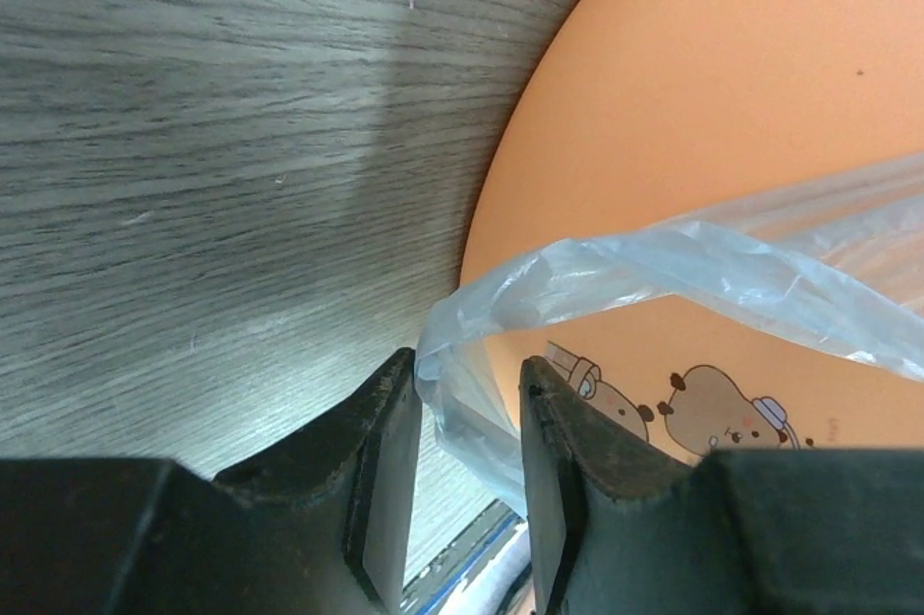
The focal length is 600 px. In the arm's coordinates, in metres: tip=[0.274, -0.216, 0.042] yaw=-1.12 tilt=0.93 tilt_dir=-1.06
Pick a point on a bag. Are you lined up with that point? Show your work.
Bag: pixel (888, 265)
Spot straight below the gripper: (458, 355)
Gap right in the picture ~ 0.043 m
Gap up in the picture ~ 0.040 m
Picture right, in the arm's axes = (cos(yaw), sin(yaw)) = (cos(-1.12), sin(-1.12)) = (0.436, -0.900)
Picture up, in the arm's axes = (-sin(yaw), cos(yaw)) = (0.900, 0.436)
Move = gap right * picture right + gap up * picture up = 0.043 * (0.436, -0.900) + 0.040 * (0.900, 0.436) = (0.055, -0.021) m
New position = tip + move = (0.274, -0.216) + (0.055, -0.021) = (0.329, -0.237) m
Length of the move = sqrt(0.055**2 + (-0.021)**2) = 0.059 m
Lined up (within 0.02 m)? 0.059 >= 0.02, so no
